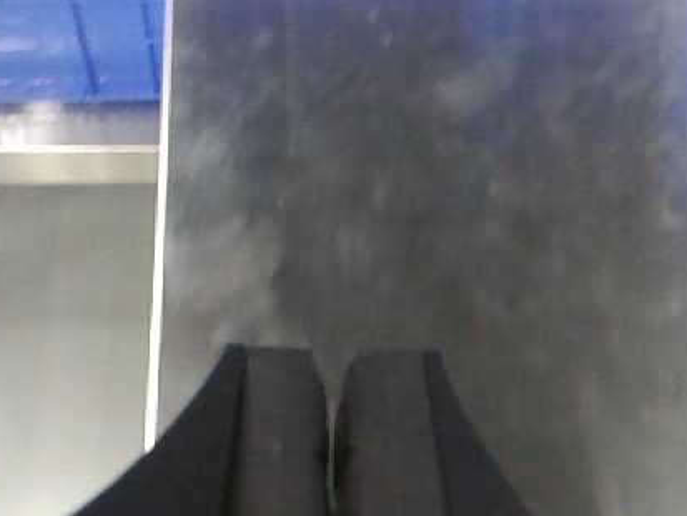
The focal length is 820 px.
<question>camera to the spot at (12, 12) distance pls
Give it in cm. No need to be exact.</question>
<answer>69 cm</answer>
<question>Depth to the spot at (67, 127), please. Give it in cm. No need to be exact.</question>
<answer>75 cm</answer>
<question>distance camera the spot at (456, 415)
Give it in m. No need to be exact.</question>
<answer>0.10 m</answer>
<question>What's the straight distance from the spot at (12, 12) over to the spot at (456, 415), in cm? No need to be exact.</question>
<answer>69 cm</answer>
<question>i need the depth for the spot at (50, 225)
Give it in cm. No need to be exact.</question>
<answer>101 cm</answer>
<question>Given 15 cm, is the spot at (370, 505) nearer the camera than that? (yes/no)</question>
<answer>Yes</answer>
